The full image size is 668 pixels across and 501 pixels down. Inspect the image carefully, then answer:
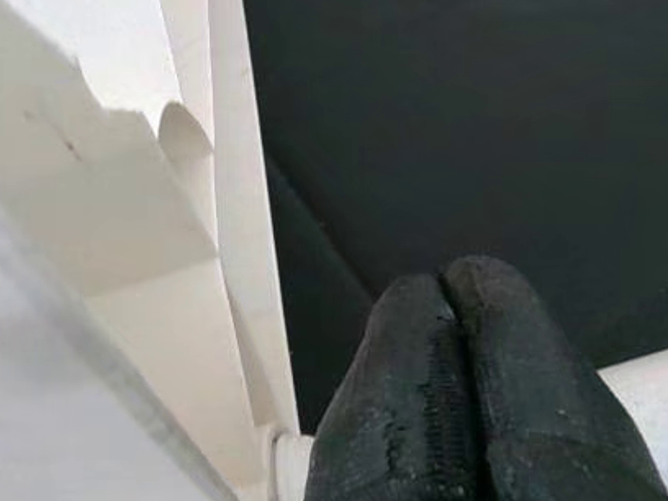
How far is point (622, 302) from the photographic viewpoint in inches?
8.42

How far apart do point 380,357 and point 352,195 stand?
0.713 feet

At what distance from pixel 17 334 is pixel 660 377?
0.123 meters

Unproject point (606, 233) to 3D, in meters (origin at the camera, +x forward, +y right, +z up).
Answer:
(0.236, 0.100, 0.006)

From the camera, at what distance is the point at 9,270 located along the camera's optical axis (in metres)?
0.067

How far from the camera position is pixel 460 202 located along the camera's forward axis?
26.8 cm

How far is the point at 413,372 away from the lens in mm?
69

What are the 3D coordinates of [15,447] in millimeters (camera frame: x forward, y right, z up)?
(76, -33, -21)

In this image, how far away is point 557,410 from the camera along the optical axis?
2.45 inches

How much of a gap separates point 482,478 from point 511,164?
230 millimetres

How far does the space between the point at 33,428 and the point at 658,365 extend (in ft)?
0.403

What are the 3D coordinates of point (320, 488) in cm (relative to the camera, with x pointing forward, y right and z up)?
(6.4, -0.1, -2.2)

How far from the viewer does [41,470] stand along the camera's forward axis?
0.078m

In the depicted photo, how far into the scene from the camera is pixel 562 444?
5.9cm

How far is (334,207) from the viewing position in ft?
0.935

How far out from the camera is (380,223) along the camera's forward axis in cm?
27.1
